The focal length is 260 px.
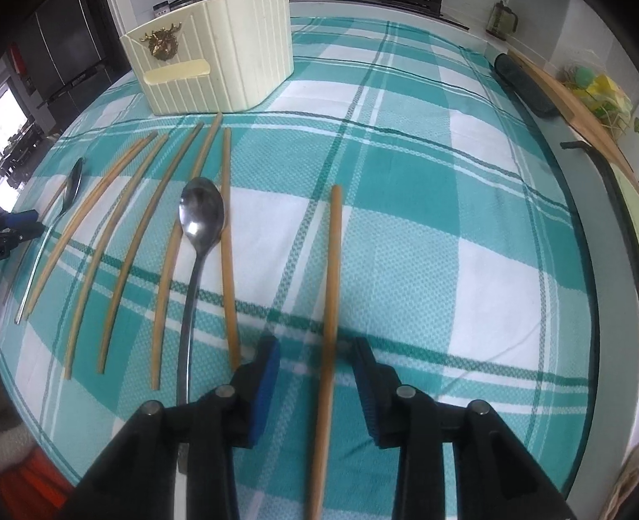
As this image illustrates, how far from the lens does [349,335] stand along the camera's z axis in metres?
0.126

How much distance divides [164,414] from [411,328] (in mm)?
121

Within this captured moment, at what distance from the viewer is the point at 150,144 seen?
199 millimetres

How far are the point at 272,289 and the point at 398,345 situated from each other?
74 mm

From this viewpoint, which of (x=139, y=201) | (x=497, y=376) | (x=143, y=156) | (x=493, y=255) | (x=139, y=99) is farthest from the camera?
(x=139, y=99)

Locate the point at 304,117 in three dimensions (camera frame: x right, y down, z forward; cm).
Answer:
(-1.3, -12.9, 20.4)

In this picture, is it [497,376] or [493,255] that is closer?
[497,376]

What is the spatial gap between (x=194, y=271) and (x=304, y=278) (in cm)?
6.6

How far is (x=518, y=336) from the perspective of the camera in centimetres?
12.1

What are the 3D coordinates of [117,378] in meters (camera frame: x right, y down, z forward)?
(-0.127, 0.072, 0.109)

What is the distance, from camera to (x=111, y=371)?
11.0 cm

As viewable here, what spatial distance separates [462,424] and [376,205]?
13.4 centimetres

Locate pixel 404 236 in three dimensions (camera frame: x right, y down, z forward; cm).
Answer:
(5.2, -1.5, 15.0)

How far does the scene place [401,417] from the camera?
0.068 m

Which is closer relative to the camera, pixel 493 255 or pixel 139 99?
pixel 493 255

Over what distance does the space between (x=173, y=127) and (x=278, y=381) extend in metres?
0.260

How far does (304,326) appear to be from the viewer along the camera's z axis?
12.8cm

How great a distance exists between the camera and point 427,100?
22.7cm

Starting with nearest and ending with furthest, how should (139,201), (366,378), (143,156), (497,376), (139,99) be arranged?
(366,378)
(497,376)
(139,201)
(143,156)
(139,99)

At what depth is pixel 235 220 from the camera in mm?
156

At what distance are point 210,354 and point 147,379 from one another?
0.047m

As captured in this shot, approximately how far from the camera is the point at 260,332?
0.126 m

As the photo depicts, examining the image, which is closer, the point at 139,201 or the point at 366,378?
the point at 366,378
